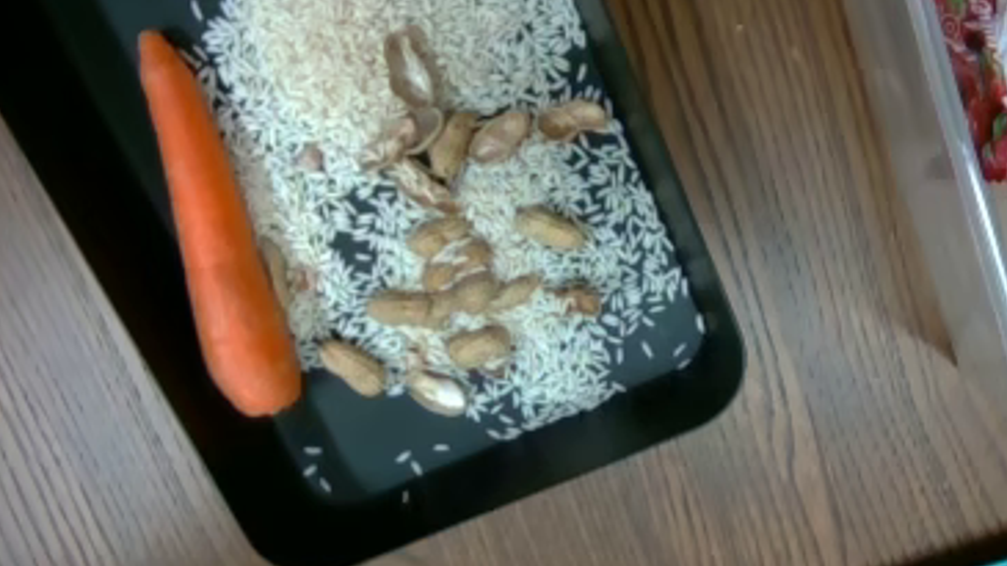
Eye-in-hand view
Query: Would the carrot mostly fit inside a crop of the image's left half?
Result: yes
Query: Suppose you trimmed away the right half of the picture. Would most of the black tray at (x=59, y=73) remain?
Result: yes
